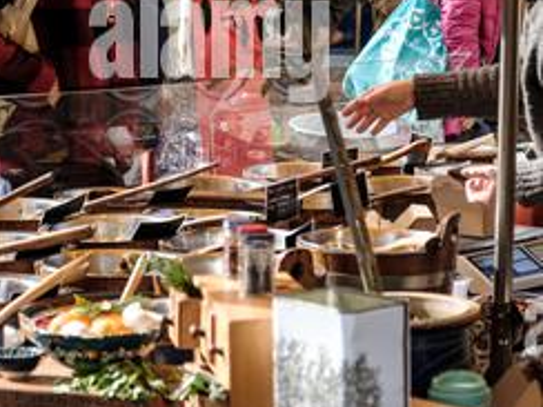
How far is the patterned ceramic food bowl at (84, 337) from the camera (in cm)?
364.6
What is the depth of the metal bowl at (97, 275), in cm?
463.4
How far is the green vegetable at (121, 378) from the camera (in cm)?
355.6
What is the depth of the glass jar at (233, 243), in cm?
354.7
